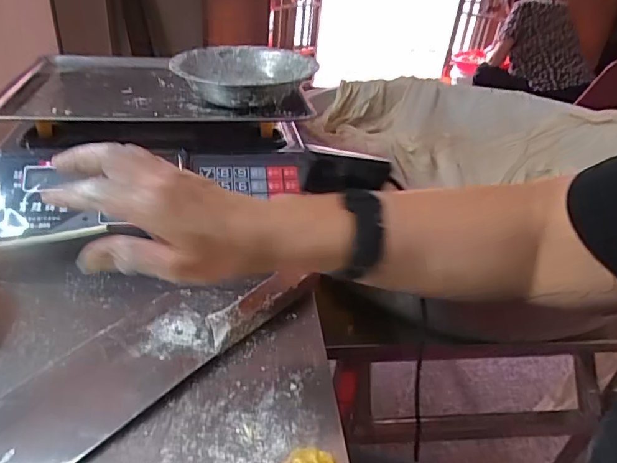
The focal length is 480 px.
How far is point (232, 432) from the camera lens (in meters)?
0.32

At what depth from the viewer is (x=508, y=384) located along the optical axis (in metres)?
1.34

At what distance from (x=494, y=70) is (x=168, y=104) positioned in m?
2.22

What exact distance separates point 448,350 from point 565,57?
2101 millimetres

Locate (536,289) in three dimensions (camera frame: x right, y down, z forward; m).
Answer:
(0.163, 0.041, 0.353)

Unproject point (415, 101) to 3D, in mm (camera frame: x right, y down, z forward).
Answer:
(217, -265, 983)

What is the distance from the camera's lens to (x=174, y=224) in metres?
0.27

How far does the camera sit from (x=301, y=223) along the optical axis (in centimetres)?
31.6

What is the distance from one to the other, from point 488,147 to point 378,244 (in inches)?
26.22

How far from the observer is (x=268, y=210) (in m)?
0.32

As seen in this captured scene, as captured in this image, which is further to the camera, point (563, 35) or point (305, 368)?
point (563, 35)

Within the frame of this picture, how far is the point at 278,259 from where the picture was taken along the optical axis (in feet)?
1.01

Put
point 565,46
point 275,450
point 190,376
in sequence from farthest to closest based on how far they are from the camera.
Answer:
point 565,46 > point 190,376 > point 275,450

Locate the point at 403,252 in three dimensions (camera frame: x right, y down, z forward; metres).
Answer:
(0.065, 0.015, 0.335)

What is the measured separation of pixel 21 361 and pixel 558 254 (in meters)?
0.39

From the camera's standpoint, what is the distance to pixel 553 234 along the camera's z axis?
33.8 cm

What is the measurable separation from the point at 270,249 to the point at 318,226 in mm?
37

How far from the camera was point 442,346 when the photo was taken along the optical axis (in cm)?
67.5

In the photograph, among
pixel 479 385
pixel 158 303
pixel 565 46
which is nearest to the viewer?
pixel 158 303

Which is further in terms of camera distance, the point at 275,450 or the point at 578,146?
the point at 578,146

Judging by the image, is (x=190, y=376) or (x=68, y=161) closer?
(x=68, y=161)

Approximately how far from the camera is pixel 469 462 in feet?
4.00

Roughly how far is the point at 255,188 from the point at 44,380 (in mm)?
258
